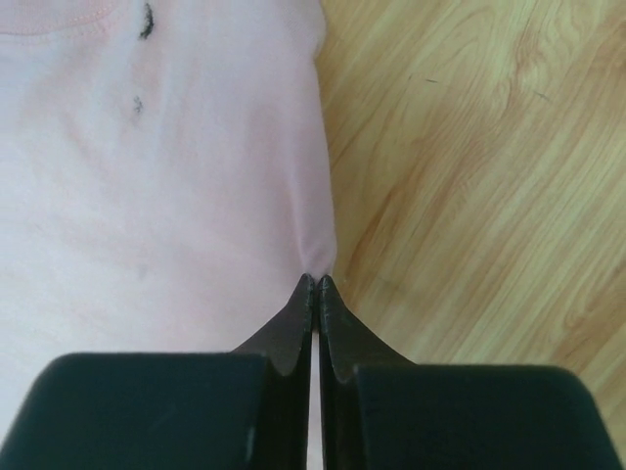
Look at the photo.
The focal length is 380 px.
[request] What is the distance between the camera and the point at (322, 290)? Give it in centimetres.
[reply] roughly 12.8 centimetres
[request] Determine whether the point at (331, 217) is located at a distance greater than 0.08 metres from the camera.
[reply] yes
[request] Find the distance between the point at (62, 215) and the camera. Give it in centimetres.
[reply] roughly 16.7 centimetres
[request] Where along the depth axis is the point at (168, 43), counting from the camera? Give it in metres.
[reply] roughly 0.150 metres
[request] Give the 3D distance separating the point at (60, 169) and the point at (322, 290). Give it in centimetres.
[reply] roughly 12.8 centimetres
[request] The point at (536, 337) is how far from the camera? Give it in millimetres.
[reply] roughly 158 millimetres
